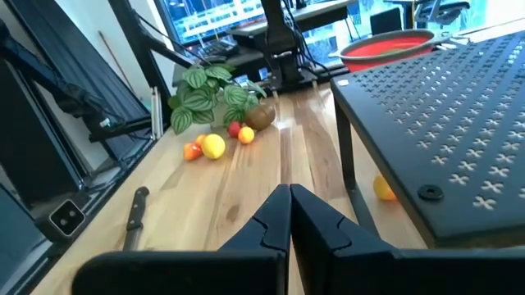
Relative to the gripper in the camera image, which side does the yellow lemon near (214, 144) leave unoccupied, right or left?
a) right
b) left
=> a)
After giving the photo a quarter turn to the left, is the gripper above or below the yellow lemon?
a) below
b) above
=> b)
